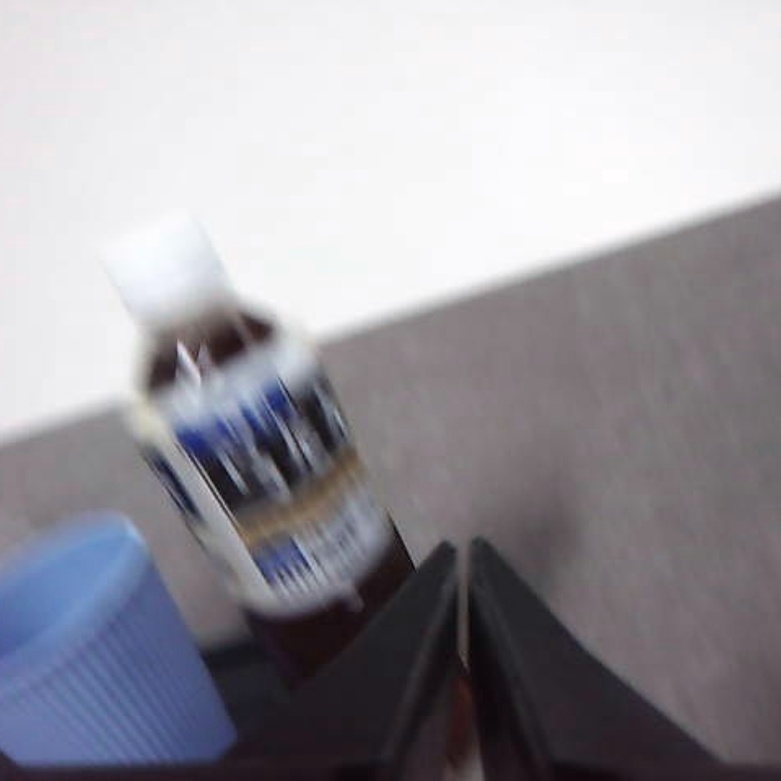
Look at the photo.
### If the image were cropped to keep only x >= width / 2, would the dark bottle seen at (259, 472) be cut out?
yes

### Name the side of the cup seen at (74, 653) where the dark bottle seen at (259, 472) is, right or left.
right

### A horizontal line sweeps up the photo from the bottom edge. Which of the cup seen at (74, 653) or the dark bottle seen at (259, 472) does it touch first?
the cup

